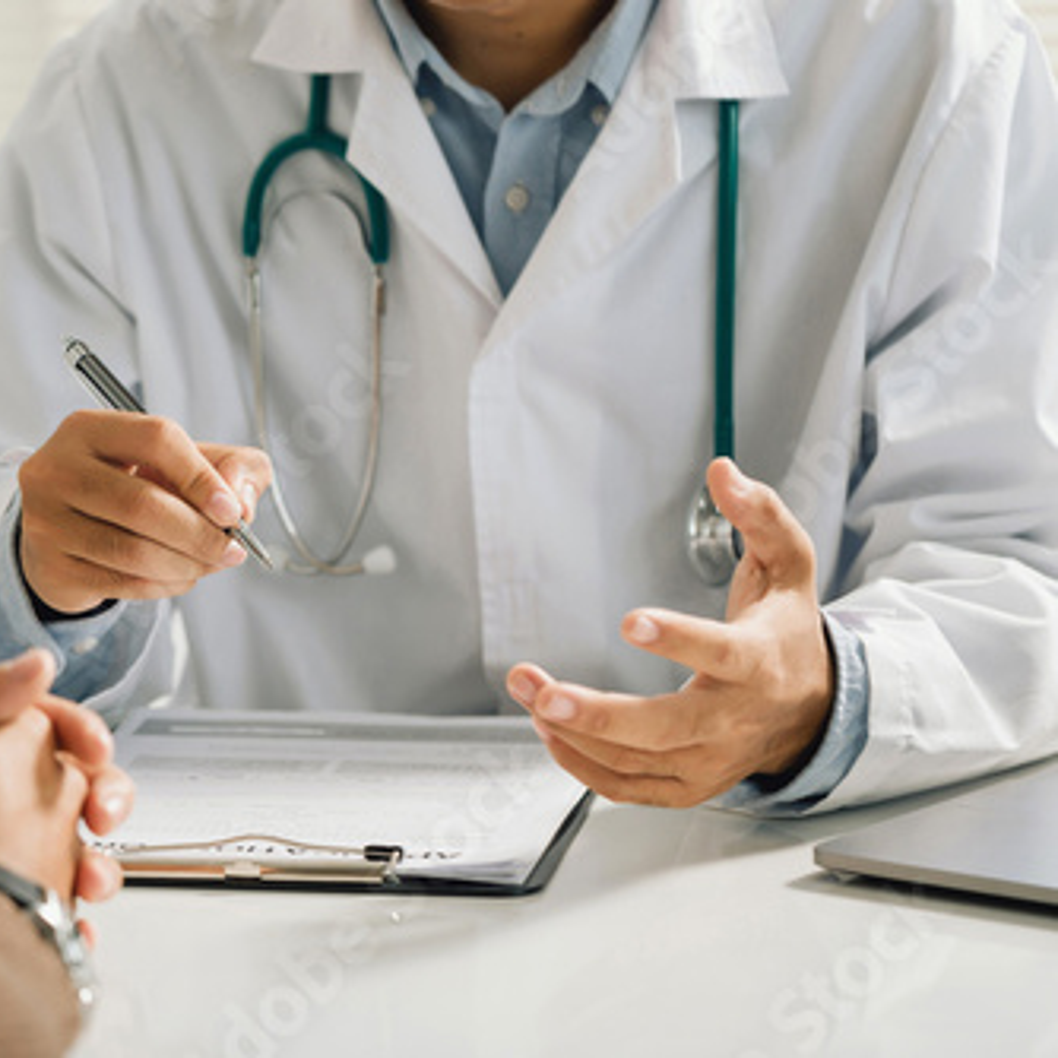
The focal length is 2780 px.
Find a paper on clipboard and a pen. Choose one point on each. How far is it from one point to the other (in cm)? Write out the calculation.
Paper on clipboard: at (343, 793), depth: about 122.3 cm
Pen: at (128, 403), depth: about 131.6 cm
Difference across the image: about 20.2 cm
Depth difference = 131.6 - 122.3 = 9.3 cm
Total distance = sqrt(difference across the image^2 + depth difference^2) = sqrt(20.2^2 + 9.3^2) = 22.2 cm
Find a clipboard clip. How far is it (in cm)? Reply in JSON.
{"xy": [261, 866], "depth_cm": 113.4}
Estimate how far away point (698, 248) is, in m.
1.429
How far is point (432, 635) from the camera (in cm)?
148.3
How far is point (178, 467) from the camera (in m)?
1.236
